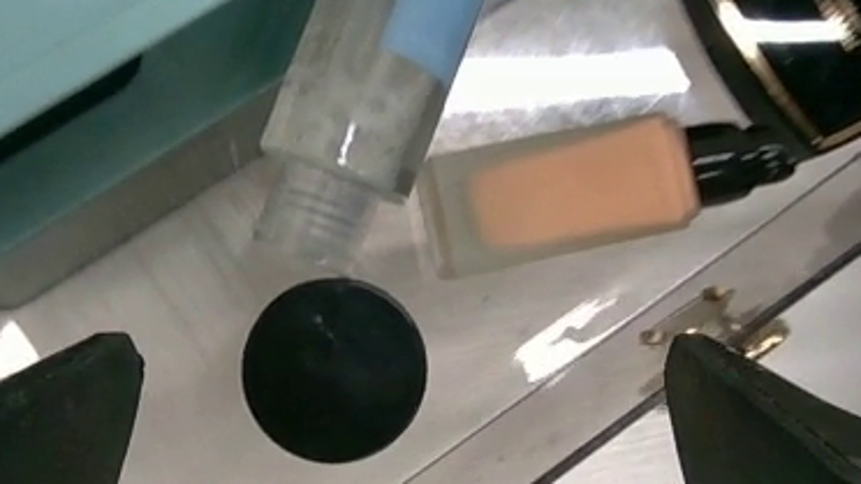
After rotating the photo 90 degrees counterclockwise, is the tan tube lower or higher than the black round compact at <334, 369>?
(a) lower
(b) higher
b
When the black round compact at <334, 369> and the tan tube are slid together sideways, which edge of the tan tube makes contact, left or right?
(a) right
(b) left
b
